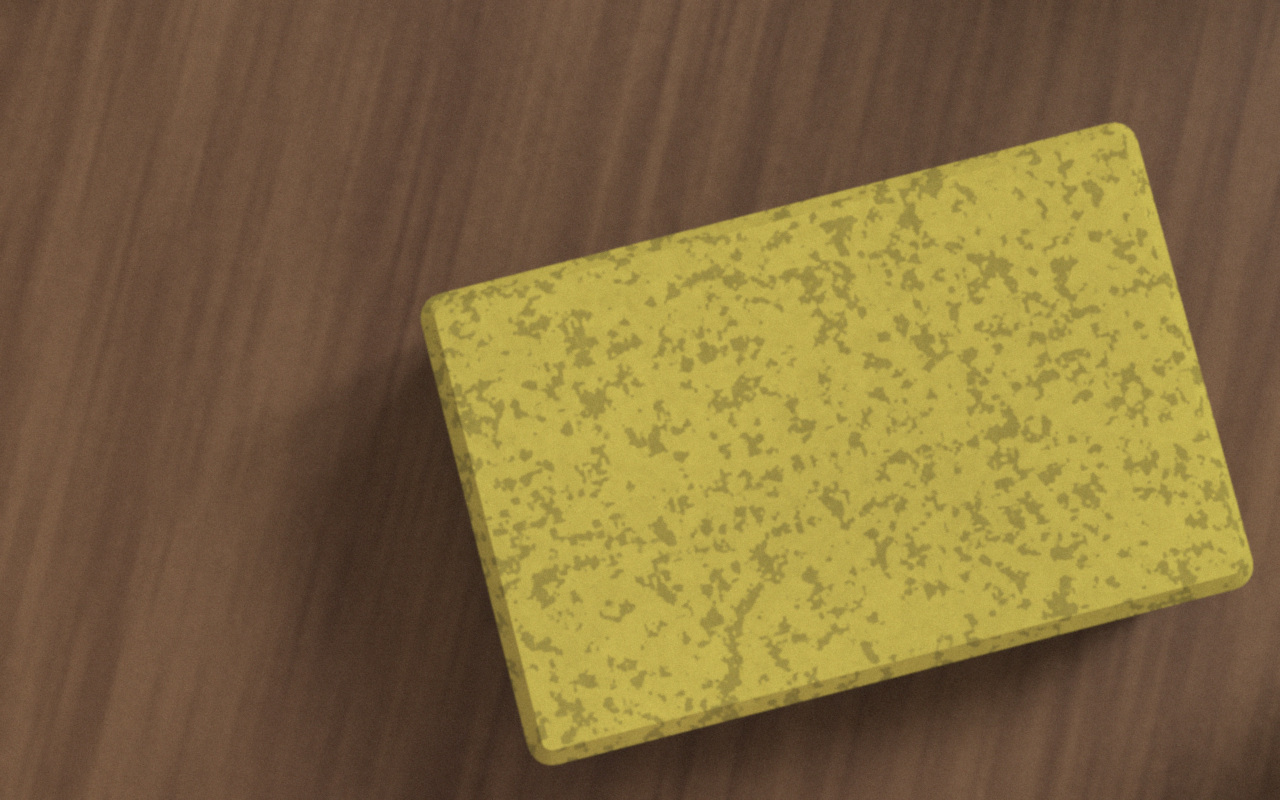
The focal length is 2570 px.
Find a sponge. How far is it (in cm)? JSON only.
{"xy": [834, 443], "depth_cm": 32.9}
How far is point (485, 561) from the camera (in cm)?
33.0
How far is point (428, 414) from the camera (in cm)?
36.8
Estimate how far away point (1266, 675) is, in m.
0.366
